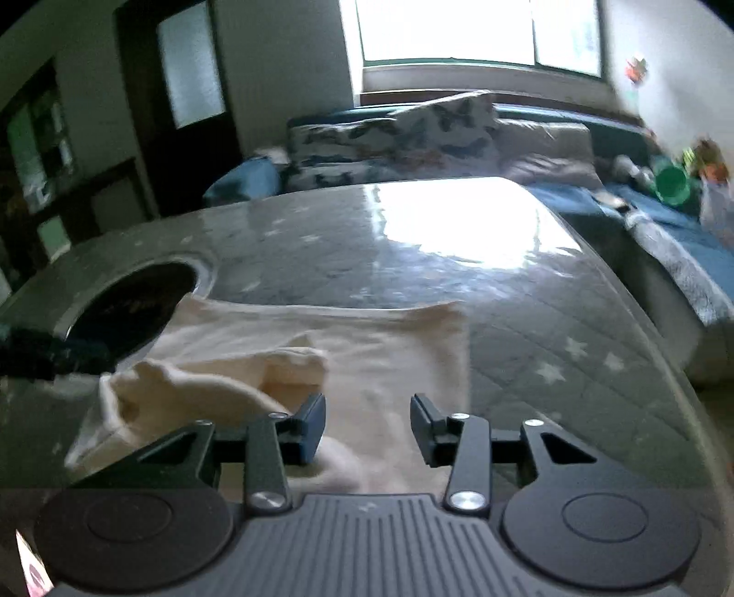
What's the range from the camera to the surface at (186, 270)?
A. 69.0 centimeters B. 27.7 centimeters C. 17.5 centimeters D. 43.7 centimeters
D.
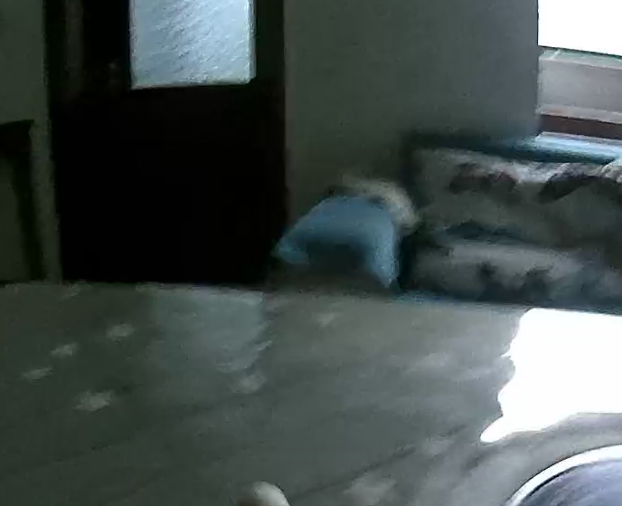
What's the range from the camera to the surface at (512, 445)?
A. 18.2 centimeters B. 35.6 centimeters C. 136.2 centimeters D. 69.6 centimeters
B.
